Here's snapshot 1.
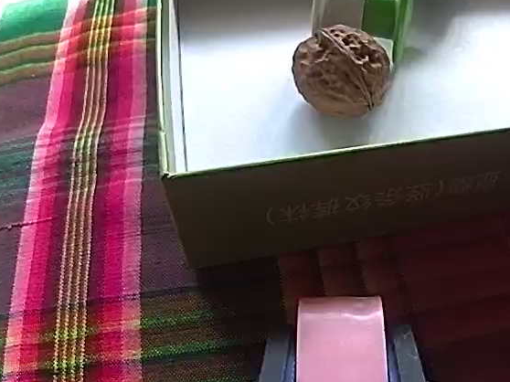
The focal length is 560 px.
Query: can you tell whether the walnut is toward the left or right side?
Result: right
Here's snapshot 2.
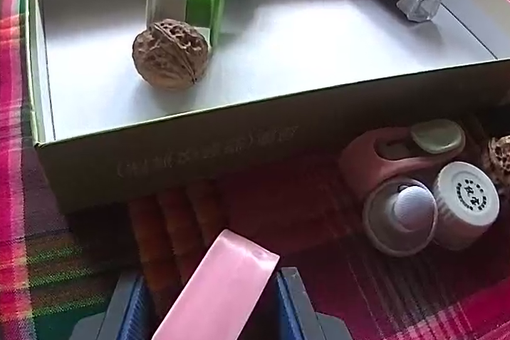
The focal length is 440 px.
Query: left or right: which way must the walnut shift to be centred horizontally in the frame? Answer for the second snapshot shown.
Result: right
